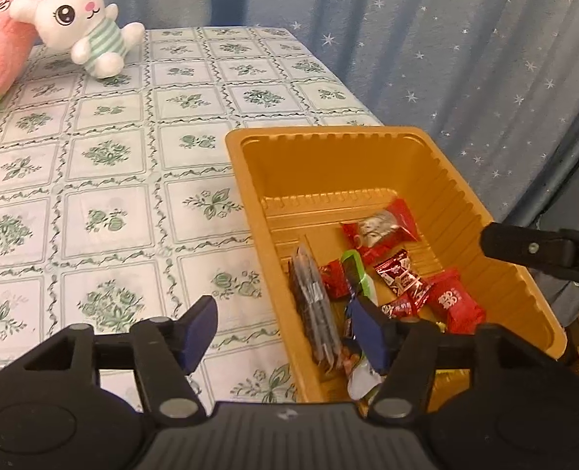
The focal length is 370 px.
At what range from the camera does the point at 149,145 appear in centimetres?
36.2

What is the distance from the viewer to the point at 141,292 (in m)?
0.264

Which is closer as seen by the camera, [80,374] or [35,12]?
[80,374]

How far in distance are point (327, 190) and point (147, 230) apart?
7.01 inches

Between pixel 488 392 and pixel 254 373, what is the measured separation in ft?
0.669

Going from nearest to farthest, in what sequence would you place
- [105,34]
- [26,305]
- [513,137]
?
1. [26,305]
2. [105,34]
3. [513,137]

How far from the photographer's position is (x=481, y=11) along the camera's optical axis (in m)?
0.630

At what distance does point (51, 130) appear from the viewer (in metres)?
0.352

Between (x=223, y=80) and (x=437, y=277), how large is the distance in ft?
1.240

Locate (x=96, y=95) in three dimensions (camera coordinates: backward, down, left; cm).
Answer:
(-40.8, -17.9, 25.3)

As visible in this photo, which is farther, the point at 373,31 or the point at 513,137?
the point at 513,137

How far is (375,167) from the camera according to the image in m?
0.369

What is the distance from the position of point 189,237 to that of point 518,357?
0.272 metres

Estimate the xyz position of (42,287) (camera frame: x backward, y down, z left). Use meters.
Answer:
(-0.245, 0.045, 0.197)

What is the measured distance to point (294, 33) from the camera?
70.7 cm

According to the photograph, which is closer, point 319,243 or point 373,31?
point 319,243

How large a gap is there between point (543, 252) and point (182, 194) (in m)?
0.295

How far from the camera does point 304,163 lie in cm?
33.8

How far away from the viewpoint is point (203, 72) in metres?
0.483

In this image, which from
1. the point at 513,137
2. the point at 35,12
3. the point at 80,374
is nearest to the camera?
the point at 80,374

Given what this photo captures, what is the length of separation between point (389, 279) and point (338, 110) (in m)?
0.266

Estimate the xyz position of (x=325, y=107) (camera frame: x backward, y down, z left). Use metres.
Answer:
(-0.471, -0.171, -0.048)

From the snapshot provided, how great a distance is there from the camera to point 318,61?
1.842 feet
